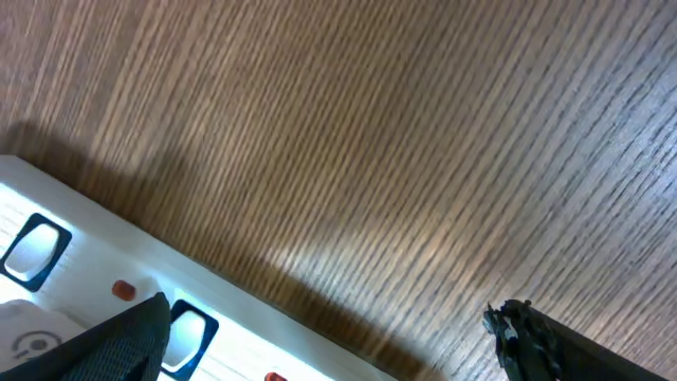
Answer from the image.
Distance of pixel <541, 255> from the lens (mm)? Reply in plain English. I'd say 104 millimeters.
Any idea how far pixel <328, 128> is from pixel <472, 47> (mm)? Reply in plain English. About 48 millimeters.
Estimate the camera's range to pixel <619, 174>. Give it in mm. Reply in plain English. Depth: 98 millimeters.
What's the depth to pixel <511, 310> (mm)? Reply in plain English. The depth is 89 millimeters.
